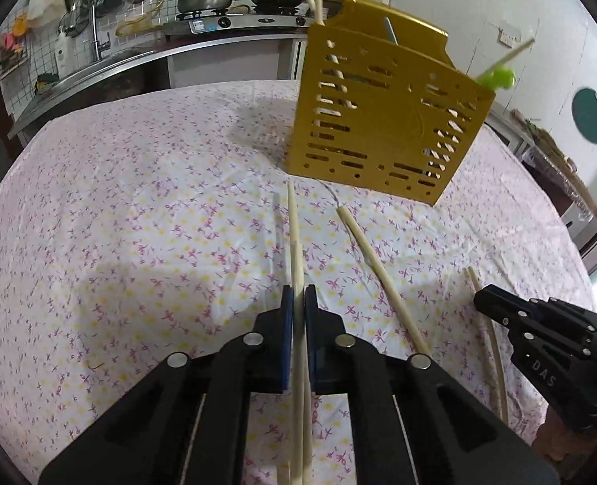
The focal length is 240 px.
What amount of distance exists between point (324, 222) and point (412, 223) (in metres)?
0.08

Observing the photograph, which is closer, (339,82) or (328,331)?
(328,331)

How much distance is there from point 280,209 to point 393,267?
0.307ft

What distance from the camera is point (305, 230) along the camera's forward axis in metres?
0.17

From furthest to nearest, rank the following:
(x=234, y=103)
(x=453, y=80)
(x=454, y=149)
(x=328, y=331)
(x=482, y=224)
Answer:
1. (x=234, y=103)
2. (x=482, y=224)
3. (x=454, y=149)
4. (x=453, y=80)
5. (x=328, y=331)

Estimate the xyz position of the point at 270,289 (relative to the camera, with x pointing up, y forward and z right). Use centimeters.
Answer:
(-2.8, 14.4, -1.7)

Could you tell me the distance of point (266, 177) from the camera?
0.20m

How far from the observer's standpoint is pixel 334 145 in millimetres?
181

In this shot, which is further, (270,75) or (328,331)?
(270,75)

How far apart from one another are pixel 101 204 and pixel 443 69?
0.29 metres

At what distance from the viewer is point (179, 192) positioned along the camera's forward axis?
176 mm

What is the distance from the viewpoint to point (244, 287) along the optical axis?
0.14m

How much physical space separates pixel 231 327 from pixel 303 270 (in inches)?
2.25

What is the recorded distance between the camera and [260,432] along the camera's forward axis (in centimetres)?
9.7

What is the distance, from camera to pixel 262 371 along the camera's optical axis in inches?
2.60

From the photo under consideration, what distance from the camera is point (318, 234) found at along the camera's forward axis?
0.566 ft

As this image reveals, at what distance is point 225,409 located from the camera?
0.05 metres

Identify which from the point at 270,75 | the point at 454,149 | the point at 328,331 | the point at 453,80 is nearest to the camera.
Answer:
the point at 328,331

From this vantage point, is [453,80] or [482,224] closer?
[453,80]

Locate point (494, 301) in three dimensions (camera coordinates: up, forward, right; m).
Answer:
(-0.046, 0.135, 0.147)

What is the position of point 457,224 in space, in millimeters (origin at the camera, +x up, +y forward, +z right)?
(17, 206, 159)

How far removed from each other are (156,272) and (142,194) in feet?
0.26

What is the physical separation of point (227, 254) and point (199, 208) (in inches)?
1.81
